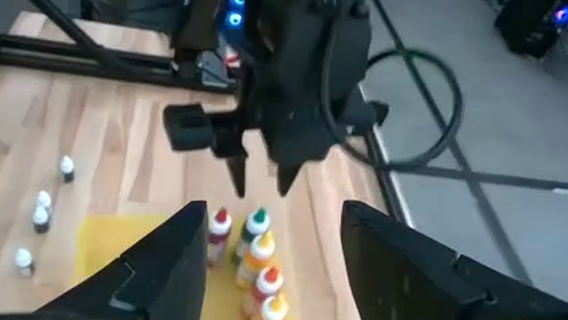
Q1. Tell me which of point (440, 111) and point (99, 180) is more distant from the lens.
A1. point (440, 111)

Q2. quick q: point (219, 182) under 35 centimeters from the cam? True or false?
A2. false

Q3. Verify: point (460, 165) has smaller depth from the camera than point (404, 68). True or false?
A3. true

